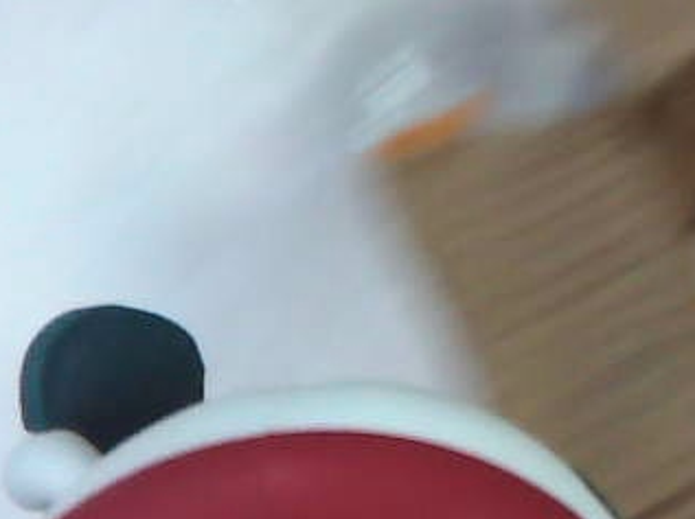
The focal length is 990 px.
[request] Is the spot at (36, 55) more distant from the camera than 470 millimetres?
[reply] no
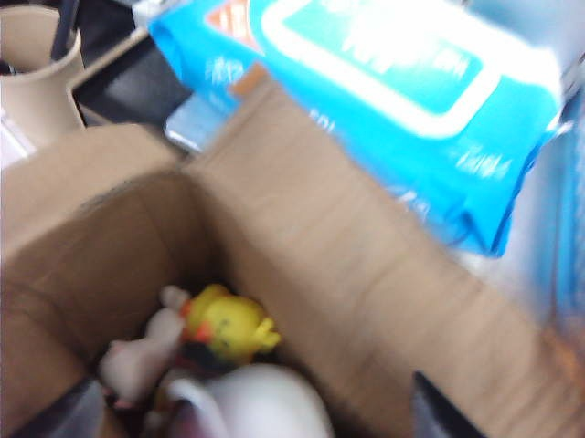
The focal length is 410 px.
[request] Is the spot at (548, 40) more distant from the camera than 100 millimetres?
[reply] yes
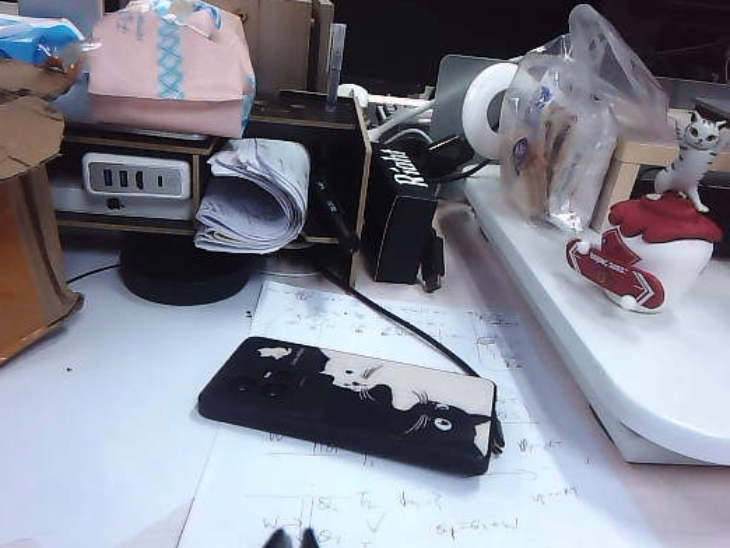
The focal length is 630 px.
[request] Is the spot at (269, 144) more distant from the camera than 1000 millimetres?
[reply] no
